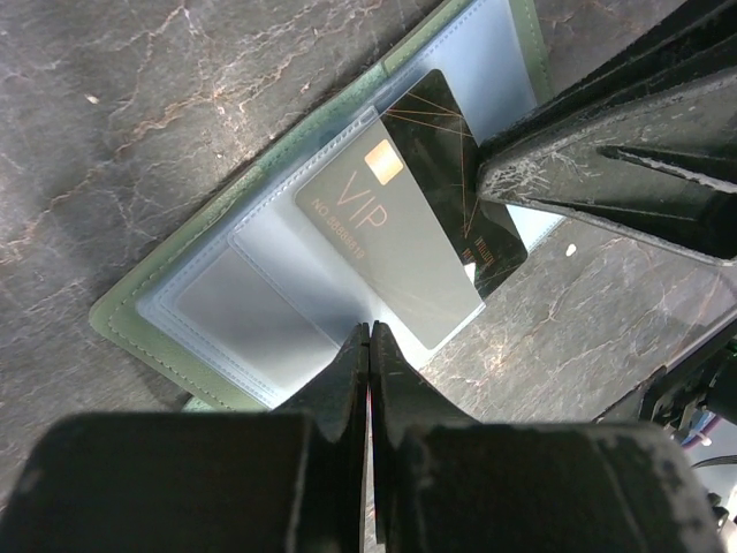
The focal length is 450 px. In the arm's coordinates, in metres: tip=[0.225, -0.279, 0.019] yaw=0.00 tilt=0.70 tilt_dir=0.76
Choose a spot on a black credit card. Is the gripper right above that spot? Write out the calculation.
Black credit card: pixel (445, 150)
Spot straight below the gripper: (349, 321)
Error right in the picture ≈ 0.027 m
Error up in the picture ≈ 0.058 m
Picture right, in the arm's axes = (cos(yaw), sin(yaw)) = (cos(0.00), sin(0.00)) = (1.000, 0.000)
Picture up, in the arm's axes = (-sin(yaw), cos(yaw)) = (0.000, 1.000)
Move = error right × picture right + error up × picture up = 0.027 × (1.000, 0.000) + 0.058 × (0.000, 1.000) = (0.027, 0.058) m
Target = tip + move = (0.225, -0.279) + (0.027, 0.058) = (0.252, -0.221) m
Length of the move = √(0.027² + 0.058²) = 0.064 m
Lined up (within 0.02 m)? 0.064 ≥ 0.02, so no
